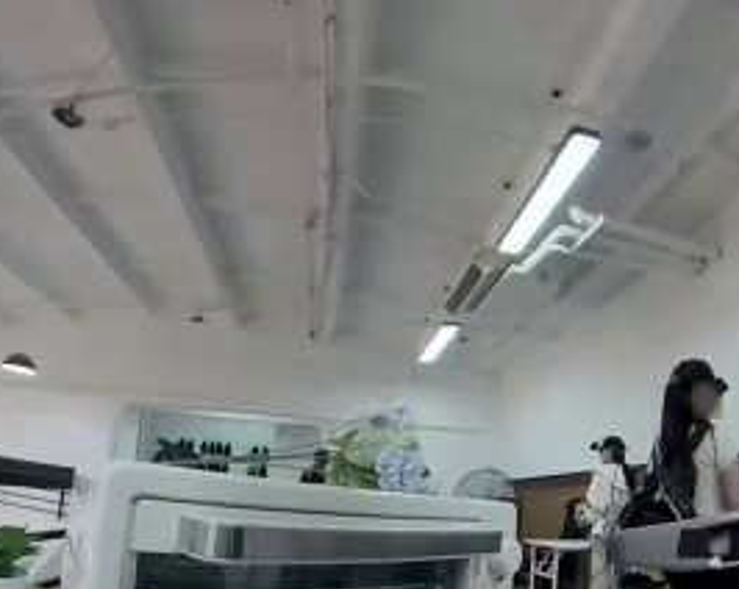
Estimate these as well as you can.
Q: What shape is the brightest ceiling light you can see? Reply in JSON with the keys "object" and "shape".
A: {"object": "ceiling light", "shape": "long rectangle"}
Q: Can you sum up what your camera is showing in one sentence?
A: An upward-tilted view of a white room with exposed ceiling beams, a white appliance with a metallic handle in front, and two people in dark caps on the right.
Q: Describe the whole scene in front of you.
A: Most of the view is a white ceiling with beams, pipes and bright light fixtures. Below it is a white appliance with a wide metallic handle, with pale blue flowers and greenery showing above its top and a shelf of dark items behind. On the right, two people wearing dark caps are near tables, and a fan is visible in the background.
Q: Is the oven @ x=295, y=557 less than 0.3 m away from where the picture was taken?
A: Yes
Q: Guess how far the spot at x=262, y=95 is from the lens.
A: Roughly 3.00 m
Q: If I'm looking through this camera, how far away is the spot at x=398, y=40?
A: Roughly 2.55 m
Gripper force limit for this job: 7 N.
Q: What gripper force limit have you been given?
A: 7 N
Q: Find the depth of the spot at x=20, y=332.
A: Roughly 5.53 m
